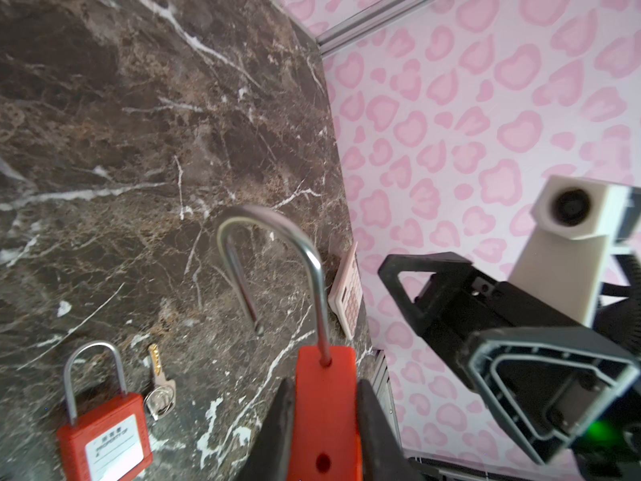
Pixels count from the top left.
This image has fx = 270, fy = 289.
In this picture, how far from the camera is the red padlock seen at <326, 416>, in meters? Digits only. 0.083
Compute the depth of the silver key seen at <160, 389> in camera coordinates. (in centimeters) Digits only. 20.9
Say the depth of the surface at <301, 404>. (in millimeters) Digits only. 85
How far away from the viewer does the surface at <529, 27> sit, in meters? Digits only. 0.483
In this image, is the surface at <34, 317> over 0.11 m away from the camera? Yes
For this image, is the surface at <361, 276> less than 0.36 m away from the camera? No
